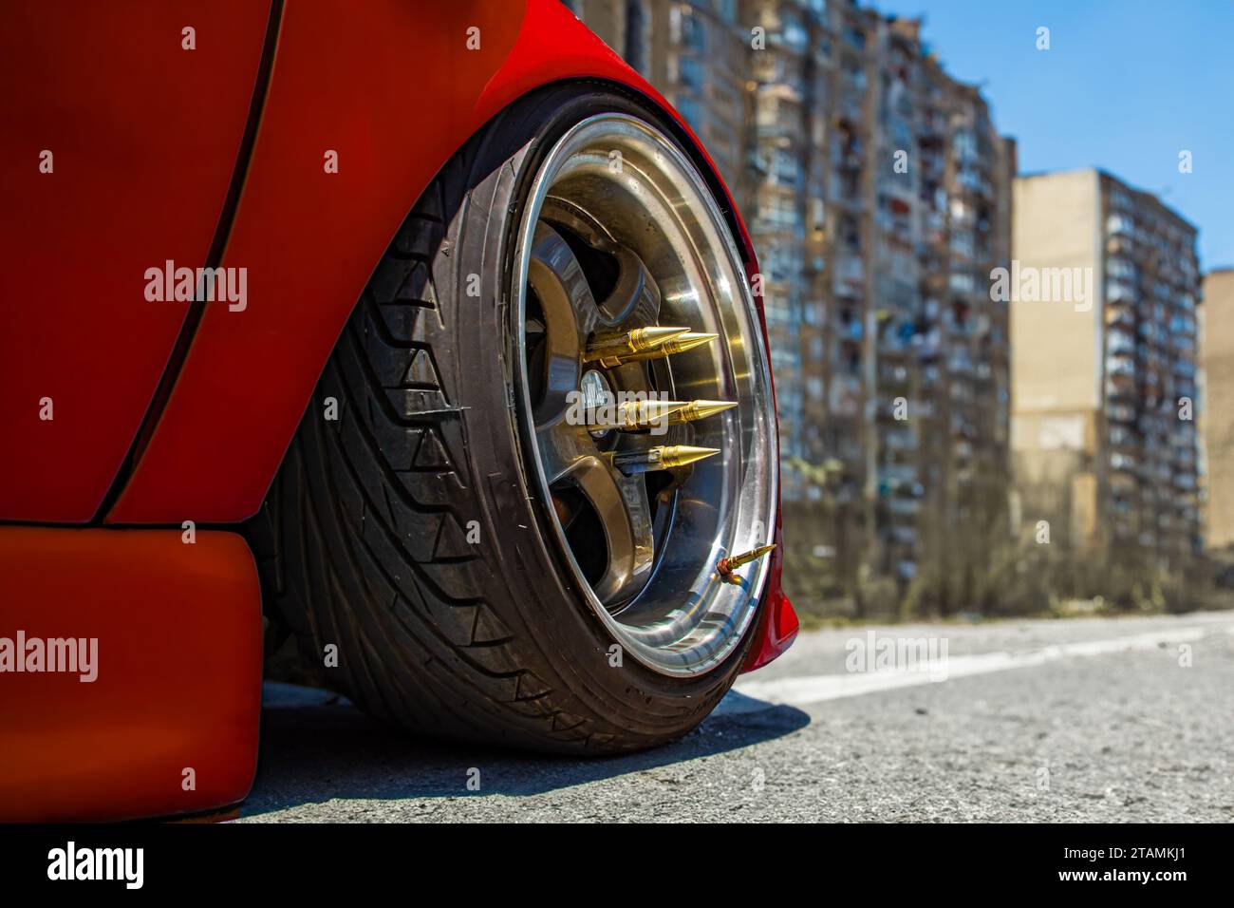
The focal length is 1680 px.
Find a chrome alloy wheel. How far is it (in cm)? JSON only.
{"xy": [652, 346], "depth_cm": 136.5}
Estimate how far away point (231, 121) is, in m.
1.079
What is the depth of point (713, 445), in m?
1.439
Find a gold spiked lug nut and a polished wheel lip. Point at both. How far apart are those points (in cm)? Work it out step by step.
Gold spiked lug nut: at (629, 344), depth ≈ 136.5 cm
Polished wheel lip: at (753, 425), depth ≈ 144.4 cm
Offset in the image plane ≈ 12.5 cm
Depth offset = 144.4 − 136.5 = 7.9 cm
Total distance = √(offset in the image plane² + depth offset²) = √(12.5² + 7.9²) = 14.8 cm
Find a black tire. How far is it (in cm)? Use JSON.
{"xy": [456, 476], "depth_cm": 113.7}
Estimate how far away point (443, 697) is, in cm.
118.9
